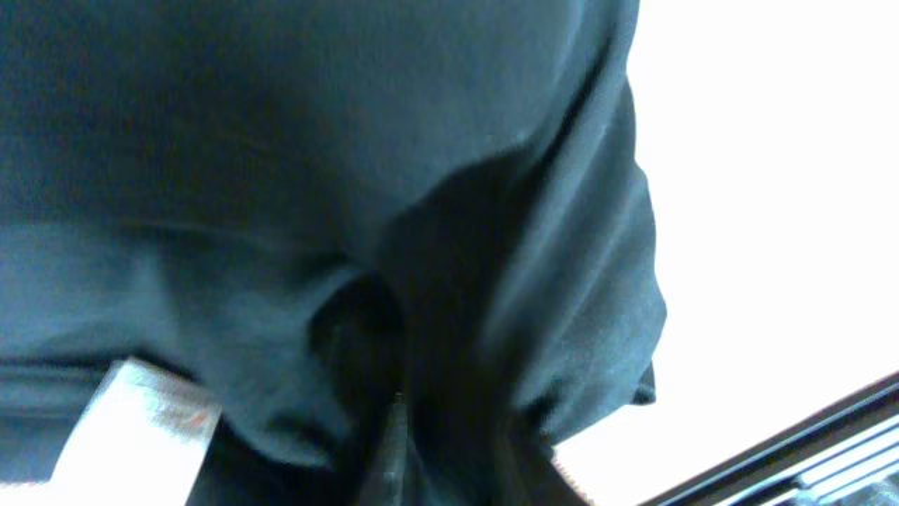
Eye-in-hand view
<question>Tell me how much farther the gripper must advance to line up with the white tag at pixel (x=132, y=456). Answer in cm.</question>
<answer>2.9 cm in the pointing direction.</answer>
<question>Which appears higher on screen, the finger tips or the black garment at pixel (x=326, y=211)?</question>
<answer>In the photo, the black garment at pixel (x=326, y=211) appears higher than the finger tips.</answer>
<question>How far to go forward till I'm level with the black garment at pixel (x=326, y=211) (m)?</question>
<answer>Roughly 0.058 m.</answer>
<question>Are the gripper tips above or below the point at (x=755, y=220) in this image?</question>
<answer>In the image, the gripper tips are below the point at (x=755, y=220).</answer>
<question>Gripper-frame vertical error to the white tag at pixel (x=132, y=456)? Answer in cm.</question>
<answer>It's 4.7 cm down.</answer>
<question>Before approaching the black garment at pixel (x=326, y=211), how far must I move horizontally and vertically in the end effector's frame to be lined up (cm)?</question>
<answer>Shift 3.7 cm left and 2.3 cm up.</answer>
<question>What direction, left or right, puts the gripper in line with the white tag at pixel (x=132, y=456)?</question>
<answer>Going by the photo, left.</answer>
